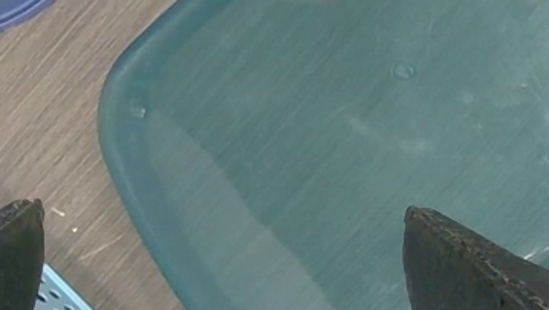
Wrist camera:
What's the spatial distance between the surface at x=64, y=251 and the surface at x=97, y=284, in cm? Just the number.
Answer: 3.2
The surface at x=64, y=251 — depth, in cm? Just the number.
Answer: 43.6
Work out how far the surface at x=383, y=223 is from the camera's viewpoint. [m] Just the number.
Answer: 0.315
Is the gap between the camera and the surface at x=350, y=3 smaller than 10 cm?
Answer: No
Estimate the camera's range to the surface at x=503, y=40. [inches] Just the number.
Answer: 12.1
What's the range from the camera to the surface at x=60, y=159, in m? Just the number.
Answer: 0.444
